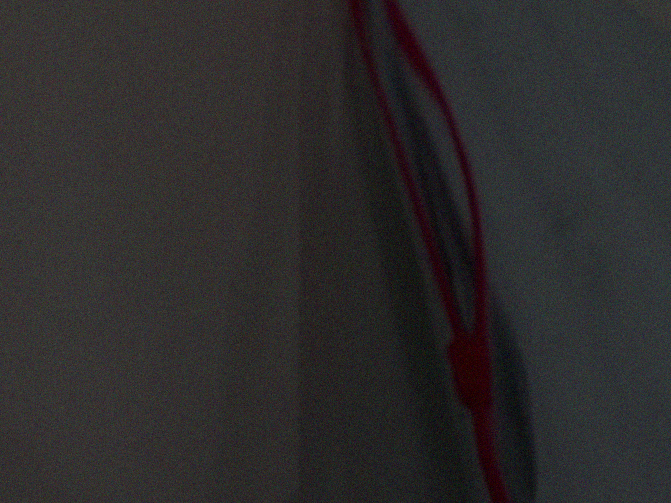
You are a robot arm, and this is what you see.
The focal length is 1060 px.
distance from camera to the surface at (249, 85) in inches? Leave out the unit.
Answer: 9.8
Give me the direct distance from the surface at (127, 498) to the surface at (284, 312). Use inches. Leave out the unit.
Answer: 2.2
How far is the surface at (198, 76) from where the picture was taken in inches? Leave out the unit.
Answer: 9.4
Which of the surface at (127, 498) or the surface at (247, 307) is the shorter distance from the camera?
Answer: surface at (127, 498)
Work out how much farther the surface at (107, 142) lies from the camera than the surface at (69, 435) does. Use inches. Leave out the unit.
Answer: 1.1
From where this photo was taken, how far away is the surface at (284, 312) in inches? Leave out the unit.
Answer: 9.0
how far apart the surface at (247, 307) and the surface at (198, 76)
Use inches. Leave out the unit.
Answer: 2.2
